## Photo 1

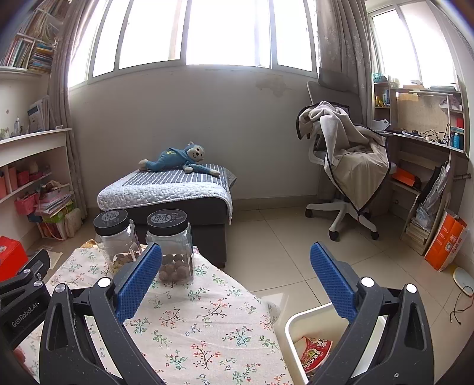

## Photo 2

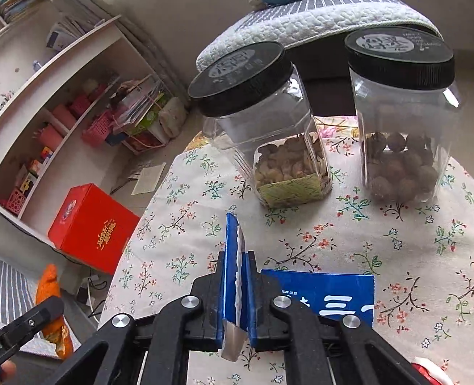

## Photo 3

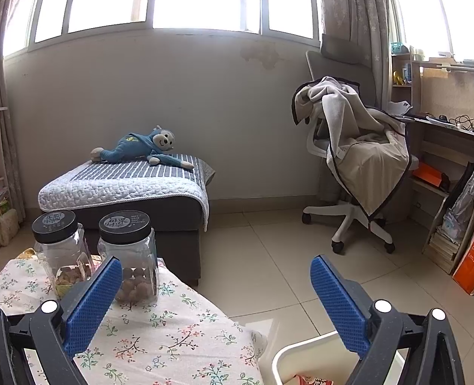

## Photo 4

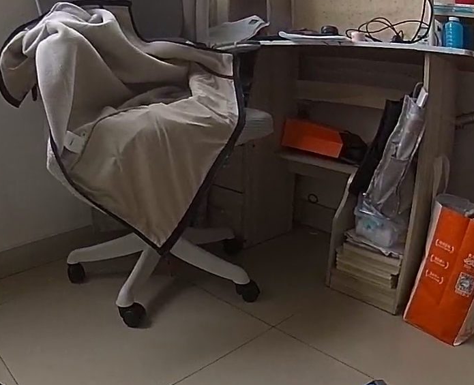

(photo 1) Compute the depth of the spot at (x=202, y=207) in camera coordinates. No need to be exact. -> 642 mm
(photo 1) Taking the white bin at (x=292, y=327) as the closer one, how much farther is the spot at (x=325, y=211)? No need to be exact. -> 1029 mm
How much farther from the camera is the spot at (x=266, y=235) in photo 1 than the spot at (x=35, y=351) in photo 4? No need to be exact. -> 200 mm
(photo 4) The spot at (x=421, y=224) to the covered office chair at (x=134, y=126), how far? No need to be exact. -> 720 mm
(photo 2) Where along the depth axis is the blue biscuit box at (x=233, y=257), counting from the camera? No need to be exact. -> 89 mm
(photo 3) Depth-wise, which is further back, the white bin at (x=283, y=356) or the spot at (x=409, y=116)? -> The spot at (x=409, y=116)
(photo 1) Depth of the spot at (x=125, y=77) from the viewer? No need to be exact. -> 894 mm
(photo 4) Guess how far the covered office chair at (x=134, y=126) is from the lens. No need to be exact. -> 813 mm
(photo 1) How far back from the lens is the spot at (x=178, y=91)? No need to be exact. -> 1017 mm
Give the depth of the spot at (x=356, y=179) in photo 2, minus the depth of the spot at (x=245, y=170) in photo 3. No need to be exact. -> -1097 mm
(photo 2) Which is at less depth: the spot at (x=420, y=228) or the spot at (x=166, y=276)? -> The spot at (x=420, y=228)
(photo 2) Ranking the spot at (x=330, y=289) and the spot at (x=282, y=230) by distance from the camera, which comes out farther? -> The spot at (x=282, y=230)
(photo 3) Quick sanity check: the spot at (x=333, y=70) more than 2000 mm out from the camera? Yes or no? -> No
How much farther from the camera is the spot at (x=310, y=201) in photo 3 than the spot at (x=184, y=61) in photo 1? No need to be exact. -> 548 mm
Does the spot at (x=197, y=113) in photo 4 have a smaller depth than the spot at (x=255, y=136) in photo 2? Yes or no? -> No
